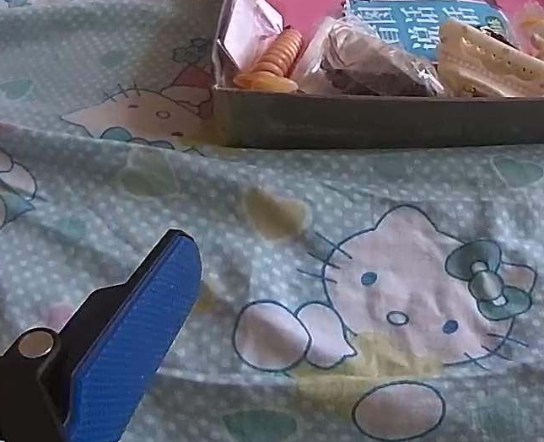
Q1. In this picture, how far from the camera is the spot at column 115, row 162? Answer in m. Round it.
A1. I'd say 0.25 metres.

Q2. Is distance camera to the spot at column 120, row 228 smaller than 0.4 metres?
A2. yes

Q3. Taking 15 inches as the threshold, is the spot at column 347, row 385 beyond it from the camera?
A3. no

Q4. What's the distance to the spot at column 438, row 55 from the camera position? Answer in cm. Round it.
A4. It's roughly 26 centimetres from the lens.

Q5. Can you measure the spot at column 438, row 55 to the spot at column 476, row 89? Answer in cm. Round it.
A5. Best guess: 3 centimetres.

